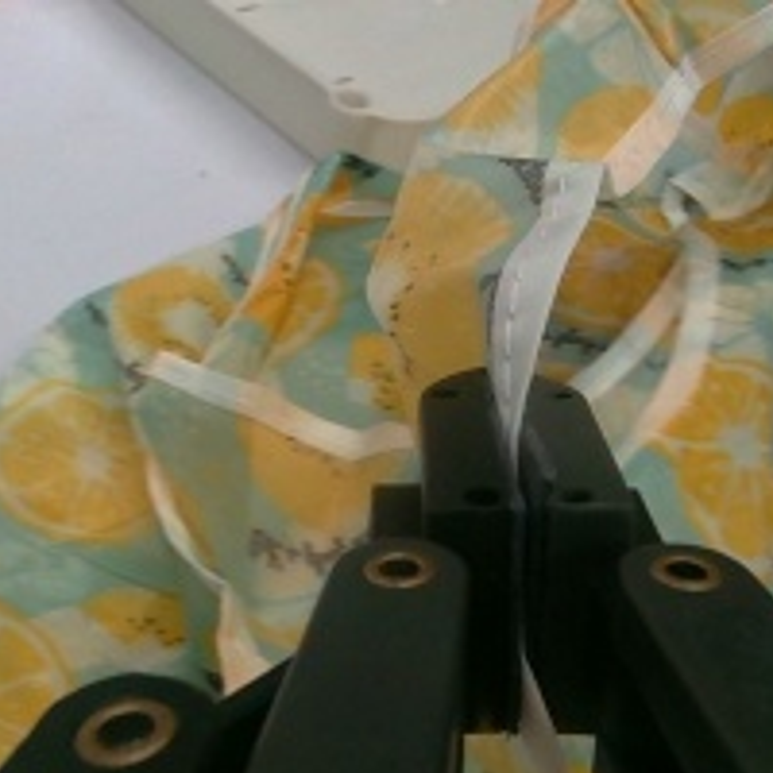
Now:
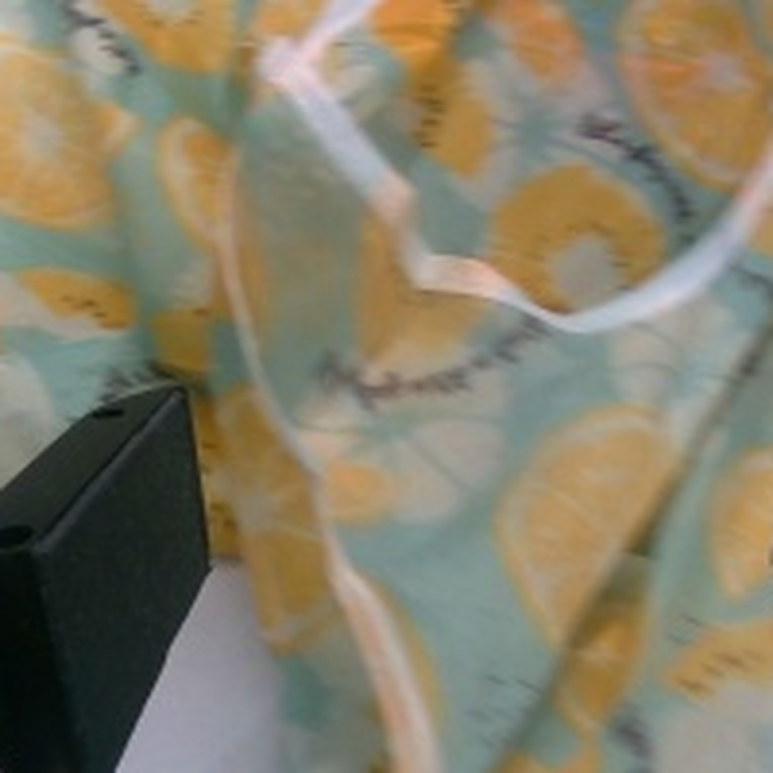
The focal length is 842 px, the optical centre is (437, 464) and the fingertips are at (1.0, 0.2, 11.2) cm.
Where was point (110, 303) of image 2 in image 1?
[166, 616]
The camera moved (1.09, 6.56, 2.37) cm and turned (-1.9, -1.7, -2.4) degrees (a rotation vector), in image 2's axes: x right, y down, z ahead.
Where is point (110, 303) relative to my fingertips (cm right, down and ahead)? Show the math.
Match in image 1: (166, 616)
Lens distortion: small
With the camera's turn undone = (166, 616) rotated by (1.9, 1.7, 2.4) degrees = (189, 575)
Shift in y = 575 - 303 = 272 px
Pixels from centre = 575 - 464 = 111 px
Depth = (focal length * move down - pixels from centre * move ahead) / shift = (842 * 6.56 - 111 * 2.37) / 272 = (5523.52 - 263.07) / 272 = 5260.45 / 272 = 19.3 cm
Right of the camera = (x - centre x) * depth / focal length = (110 - 437) * 19.3 / 842 = -7.5 cm
Down from the camera = (y - centre y) * depth / focal length = (303 - 464) * 19.3 / 842 = -3.7 cm
From the fingertips = (right, down, depth) - fingertips = (-7.5, -3.7, 19.3) - (1.0, 0.2, 11.2) = (-8.5, -3.9, 8.1) cm
Would the fingertips close on that exact spot? no
